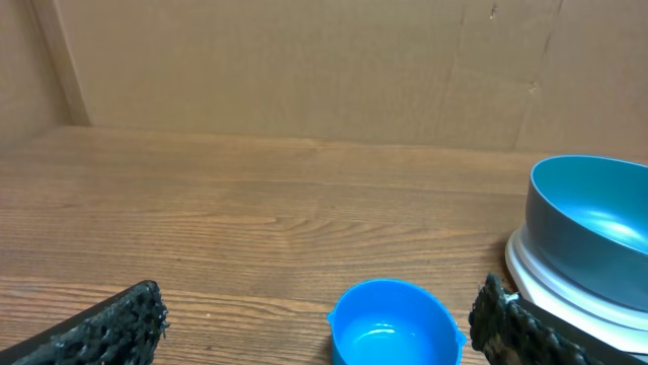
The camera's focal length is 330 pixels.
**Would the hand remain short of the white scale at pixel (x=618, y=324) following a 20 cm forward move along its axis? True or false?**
false

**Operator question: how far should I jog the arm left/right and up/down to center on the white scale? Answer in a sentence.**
Depth aside, aligning with the white scale needs a move of 23.1 cm to the right and 14.1 cm down.

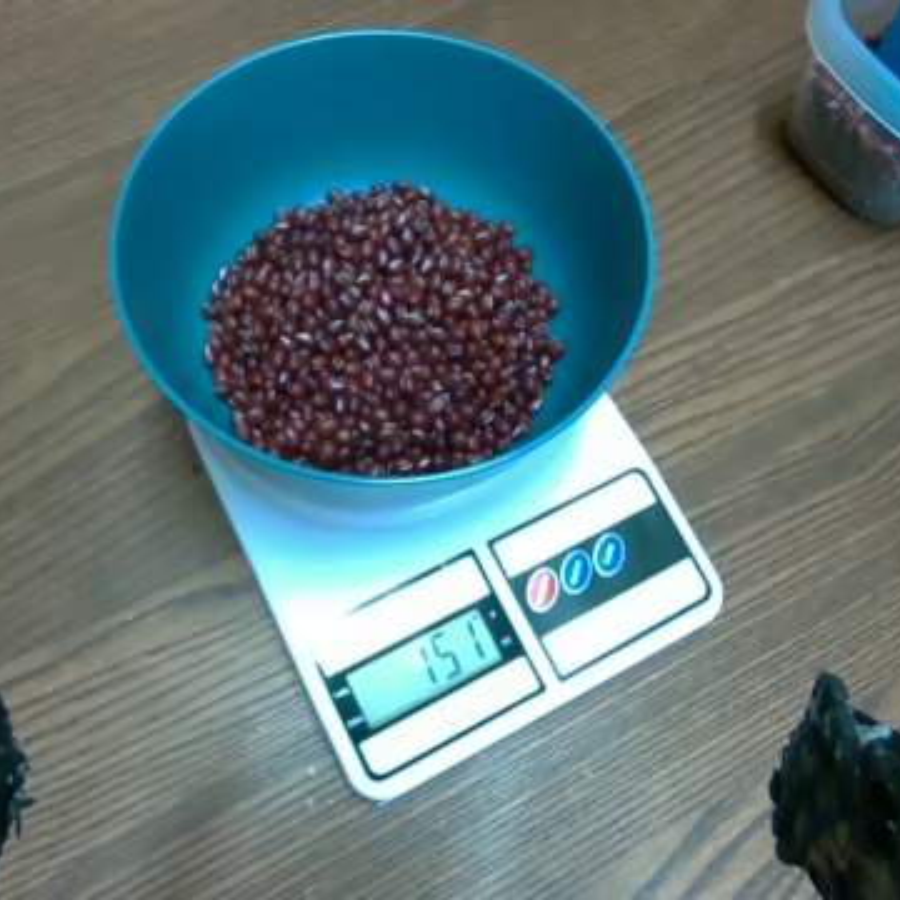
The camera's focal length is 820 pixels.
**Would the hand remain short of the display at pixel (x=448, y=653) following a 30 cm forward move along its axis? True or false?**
false

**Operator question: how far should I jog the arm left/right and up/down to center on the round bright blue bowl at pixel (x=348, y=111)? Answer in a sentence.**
Depth aside, aligning with the round bright blue bowl needs a move of 2.5 cm to the left and 5.3 cm up.

